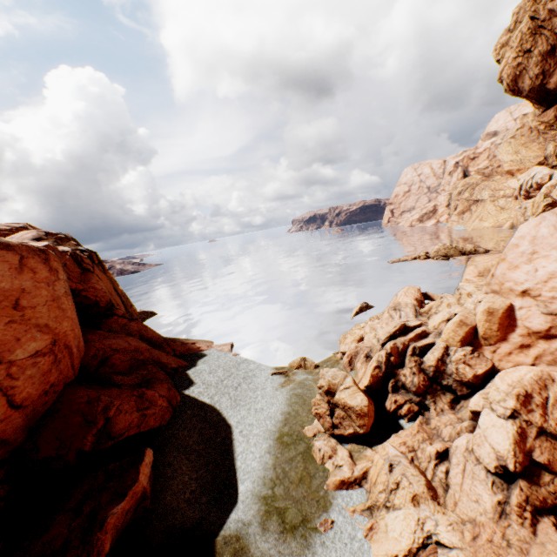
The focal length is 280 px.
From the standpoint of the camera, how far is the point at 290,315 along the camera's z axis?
122 ft

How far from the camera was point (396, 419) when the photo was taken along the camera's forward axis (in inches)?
583

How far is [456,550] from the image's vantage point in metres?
8.45

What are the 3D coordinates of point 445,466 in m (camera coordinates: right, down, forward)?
(6.38, 7.18, 10.66)

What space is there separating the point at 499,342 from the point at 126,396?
20.0 meters

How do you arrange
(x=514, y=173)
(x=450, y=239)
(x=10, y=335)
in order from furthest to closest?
(x=514, y=173) > (x=450, y=239) > (x=10, y=335)

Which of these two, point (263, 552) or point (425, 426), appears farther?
point (425, 426)

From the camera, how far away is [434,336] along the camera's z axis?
15.8 metres

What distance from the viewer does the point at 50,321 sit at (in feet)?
53.5

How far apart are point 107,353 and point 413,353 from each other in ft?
65.0

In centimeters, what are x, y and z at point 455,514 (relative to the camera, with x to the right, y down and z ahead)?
(599, 799, 942)

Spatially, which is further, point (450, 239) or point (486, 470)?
point (450, 239)

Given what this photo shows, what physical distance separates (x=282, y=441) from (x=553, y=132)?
90.8 metres

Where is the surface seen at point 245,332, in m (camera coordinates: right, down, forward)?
(-3.98, 6.63, 33.94)

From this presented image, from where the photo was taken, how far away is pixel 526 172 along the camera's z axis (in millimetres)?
70750

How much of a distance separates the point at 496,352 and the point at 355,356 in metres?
8.50

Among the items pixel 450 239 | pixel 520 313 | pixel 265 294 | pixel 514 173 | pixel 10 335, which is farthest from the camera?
pixel 514 173

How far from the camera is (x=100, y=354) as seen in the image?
18.9 m

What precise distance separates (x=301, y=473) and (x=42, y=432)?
13.2m

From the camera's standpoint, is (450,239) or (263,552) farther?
(450,239)

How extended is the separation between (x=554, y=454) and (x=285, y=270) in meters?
63.4

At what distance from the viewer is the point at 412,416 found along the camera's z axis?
567 inches

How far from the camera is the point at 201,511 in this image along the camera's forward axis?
11.0 m
